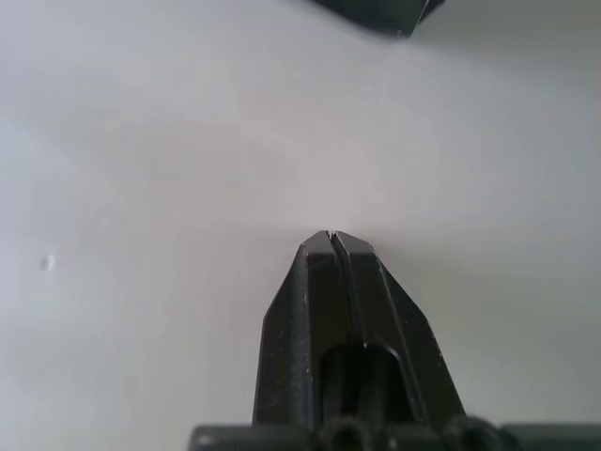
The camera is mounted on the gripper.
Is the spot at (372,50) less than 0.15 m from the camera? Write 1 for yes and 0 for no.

1

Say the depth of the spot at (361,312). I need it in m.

0.06

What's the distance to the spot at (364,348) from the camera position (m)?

0.06

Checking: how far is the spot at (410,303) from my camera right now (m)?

0.07

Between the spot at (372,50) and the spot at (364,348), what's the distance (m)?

0.08

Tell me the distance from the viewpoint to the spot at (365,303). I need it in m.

0.07

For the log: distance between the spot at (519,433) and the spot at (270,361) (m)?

0.04

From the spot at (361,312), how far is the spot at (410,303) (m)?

0.01

